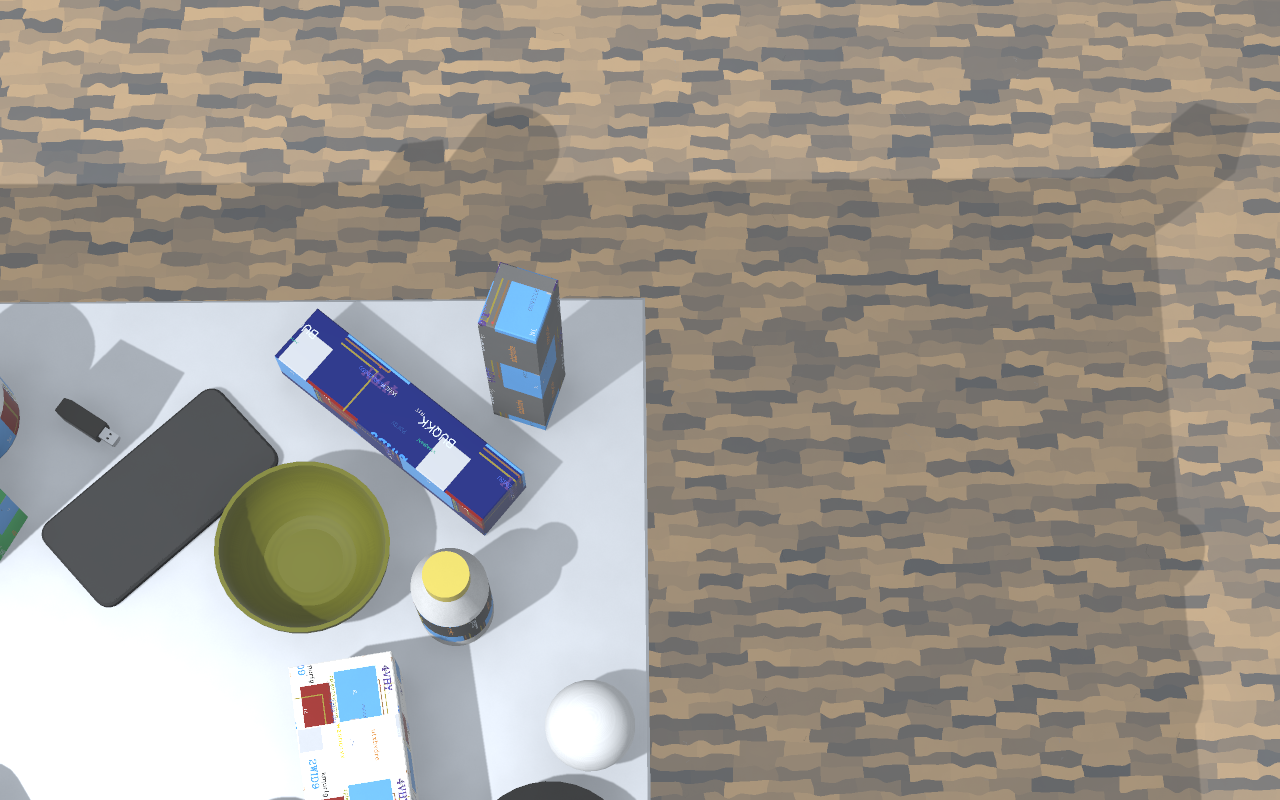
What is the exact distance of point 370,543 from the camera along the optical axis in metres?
1.55

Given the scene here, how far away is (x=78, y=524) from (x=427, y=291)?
104.1 cm

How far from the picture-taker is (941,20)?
2672 millimetres

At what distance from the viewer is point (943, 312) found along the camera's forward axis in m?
2.57

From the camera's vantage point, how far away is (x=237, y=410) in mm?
1584

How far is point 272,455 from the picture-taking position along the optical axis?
5.163ft

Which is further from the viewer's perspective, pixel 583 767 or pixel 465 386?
pixel 465 386

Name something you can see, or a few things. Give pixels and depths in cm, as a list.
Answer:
- box (523,345): 142.2 cm
- phone (158,497): 156.4 cm

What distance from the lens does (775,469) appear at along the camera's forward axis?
8.235 feet

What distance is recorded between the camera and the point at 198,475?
5.148 feet

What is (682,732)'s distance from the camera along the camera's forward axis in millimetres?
2424

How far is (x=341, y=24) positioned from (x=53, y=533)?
4.028 feet

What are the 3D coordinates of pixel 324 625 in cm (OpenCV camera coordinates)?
(-20.5, 14.7, 150.0)

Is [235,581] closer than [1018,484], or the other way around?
[235,581]

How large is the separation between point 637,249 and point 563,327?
0.98 metres

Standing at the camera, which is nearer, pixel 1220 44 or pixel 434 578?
pixel 434 578

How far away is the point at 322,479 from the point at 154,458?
121 mm

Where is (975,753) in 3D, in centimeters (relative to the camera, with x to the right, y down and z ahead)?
(35.2, 37.1, 242.0)
